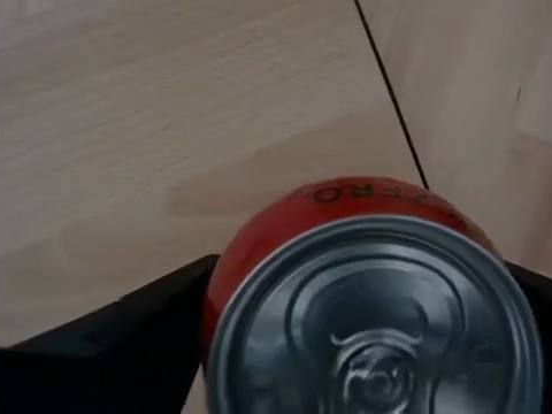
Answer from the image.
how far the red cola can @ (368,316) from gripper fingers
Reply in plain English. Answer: Measured at the fingertips, my distance to the red cola can @ (368,316) is 0.039 metres.
